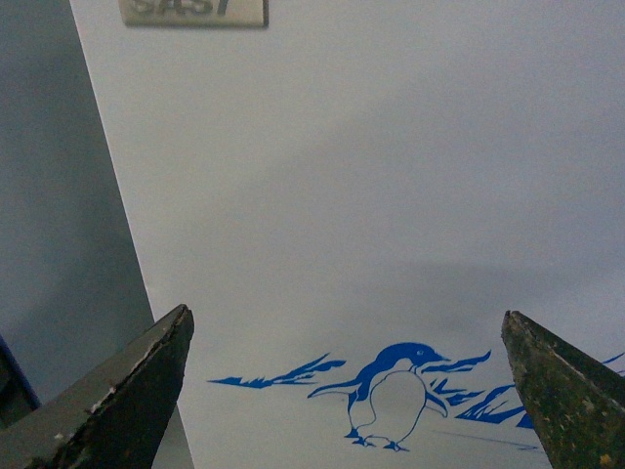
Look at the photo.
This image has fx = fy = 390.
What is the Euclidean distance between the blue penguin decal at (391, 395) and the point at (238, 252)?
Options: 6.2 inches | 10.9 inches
6.2 inches
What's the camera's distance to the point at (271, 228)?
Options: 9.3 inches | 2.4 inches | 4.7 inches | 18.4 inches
9.3 inches
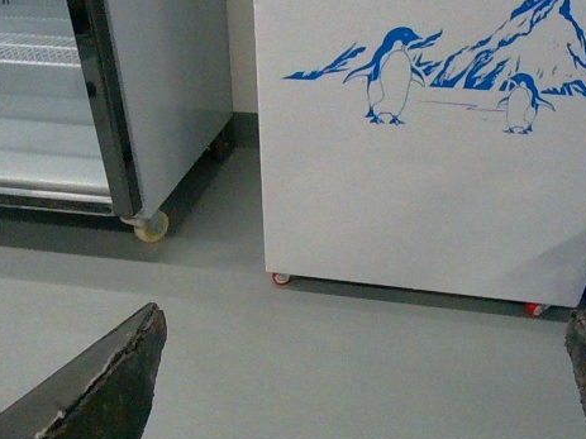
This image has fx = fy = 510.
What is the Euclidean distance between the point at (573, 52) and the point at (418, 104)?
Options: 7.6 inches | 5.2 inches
7.6 inches
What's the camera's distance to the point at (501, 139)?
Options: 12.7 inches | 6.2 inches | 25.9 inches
25.9 inches
